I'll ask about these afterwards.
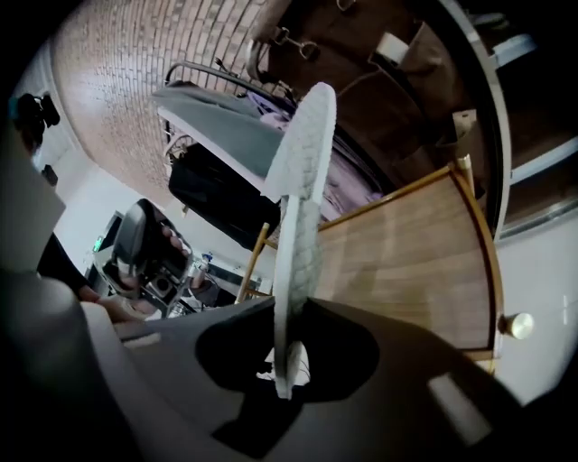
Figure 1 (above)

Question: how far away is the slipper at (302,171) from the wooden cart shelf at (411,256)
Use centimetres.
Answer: 22.1 cm

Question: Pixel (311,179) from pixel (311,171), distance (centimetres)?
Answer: 0.6 cm

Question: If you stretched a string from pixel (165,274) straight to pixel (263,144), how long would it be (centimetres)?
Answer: 30.9 cm

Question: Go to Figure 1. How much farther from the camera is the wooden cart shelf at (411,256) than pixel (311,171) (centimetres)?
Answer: 8.3 cm

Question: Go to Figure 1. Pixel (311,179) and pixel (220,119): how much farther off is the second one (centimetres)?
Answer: 14.5 cm

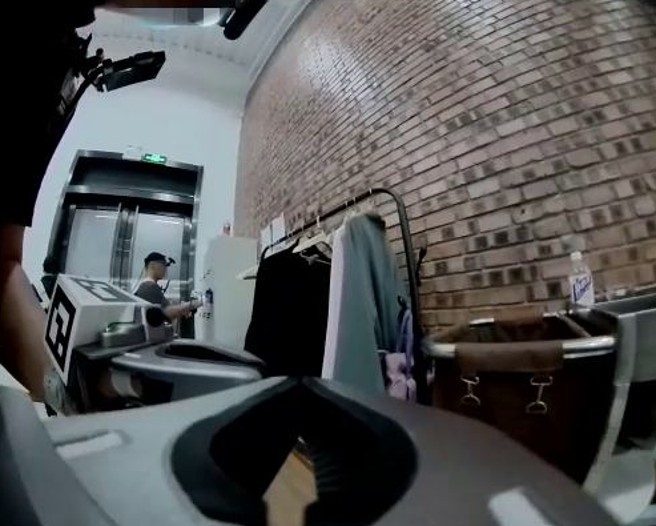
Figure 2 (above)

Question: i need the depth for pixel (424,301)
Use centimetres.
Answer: 74.6 cm

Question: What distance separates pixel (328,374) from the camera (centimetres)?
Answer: 45.7 cm

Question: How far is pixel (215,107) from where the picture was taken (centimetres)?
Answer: 288.2 cm

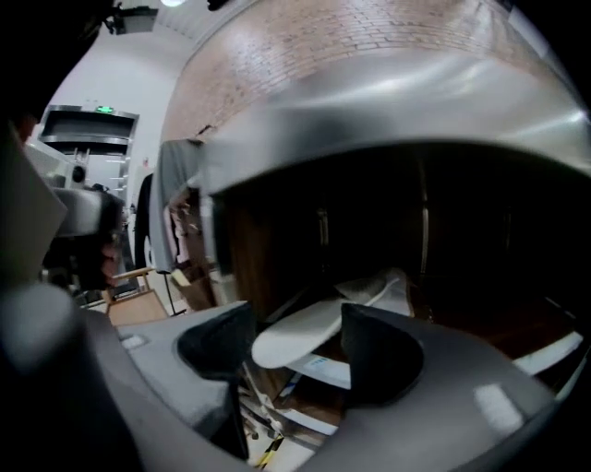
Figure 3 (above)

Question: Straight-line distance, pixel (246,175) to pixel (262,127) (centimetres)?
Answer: 4.4 cm

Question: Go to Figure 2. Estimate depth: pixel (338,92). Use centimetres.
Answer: 121.7 cm

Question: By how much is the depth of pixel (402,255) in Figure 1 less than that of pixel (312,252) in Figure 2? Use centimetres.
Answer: 64.0 cm

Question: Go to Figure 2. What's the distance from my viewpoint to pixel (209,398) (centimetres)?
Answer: 6.1 cm

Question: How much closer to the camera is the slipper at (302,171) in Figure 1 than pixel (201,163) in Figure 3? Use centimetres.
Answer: 6.3 cm

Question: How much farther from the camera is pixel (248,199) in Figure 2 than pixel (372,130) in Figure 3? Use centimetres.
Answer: 231.1 cm

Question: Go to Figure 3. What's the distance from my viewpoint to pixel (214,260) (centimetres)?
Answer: 16.2 cm

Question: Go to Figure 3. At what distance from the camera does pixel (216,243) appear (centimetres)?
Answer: 16.3 cm

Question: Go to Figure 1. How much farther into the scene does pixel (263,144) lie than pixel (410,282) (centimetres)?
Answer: 11.2 cm

